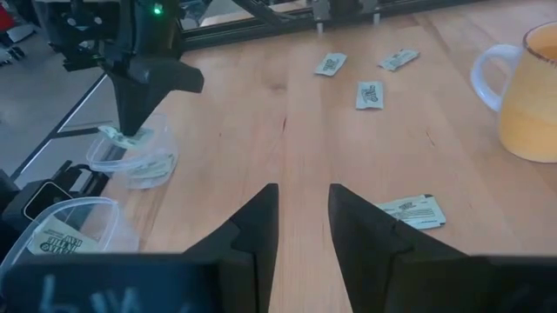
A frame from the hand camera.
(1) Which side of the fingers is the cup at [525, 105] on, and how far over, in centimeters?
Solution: right by 19.7 cm
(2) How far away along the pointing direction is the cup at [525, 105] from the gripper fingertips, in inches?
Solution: 5.5 in
